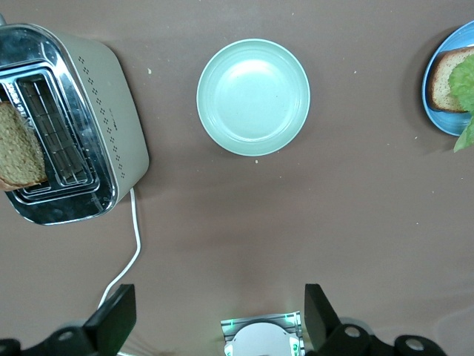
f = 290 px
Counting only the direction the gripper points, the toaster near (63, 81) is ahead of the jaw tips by 0.19 meters.
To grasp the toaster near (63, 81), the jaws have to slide left.
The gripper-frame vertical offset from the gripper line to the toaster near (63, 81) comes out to 0.16 meters up.
